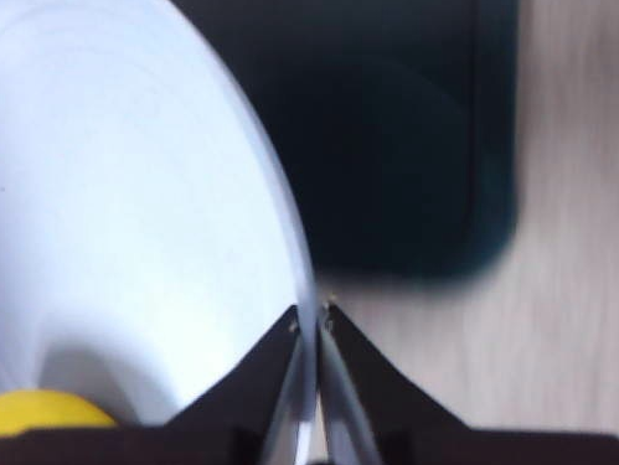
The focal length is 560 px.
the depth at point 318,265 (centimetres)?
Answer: approx. 22.0 centimeters
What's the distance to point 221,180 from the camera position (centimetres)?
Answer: approx. 14.7 centimeters
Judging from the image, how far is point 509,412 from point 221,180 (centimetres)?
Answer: approx. 12.9 centimeters
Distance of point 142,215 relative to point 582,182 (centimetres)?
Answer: approx. 13.7 centimeters
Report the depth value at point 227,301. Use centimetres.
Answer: approx. 15.6 centimeters
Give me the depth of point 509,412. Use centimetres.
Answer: approx. 19.6 centimeters
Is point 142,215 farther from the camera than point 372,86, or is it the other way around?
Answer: point 372,86
